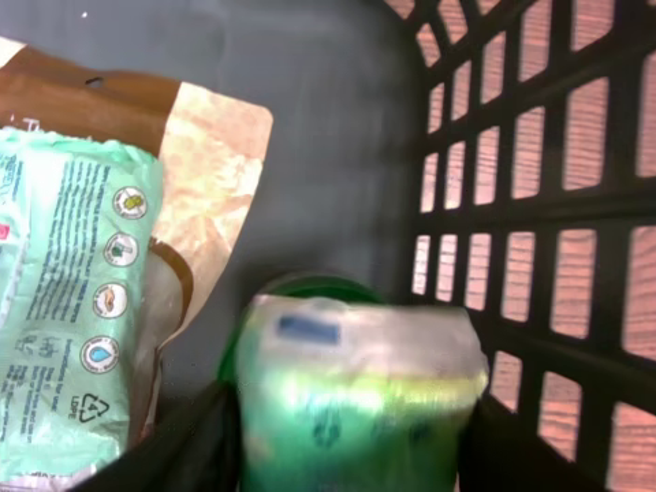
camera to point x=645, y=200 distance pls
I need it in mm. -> 85
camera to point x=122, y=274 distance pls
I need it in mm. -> 159
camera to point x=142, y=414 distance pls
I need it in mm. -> 176
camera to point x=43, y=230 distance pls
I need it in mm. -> 160
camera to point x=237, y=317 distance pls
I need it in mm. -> 205
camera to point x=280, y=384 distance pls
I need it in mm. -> 77
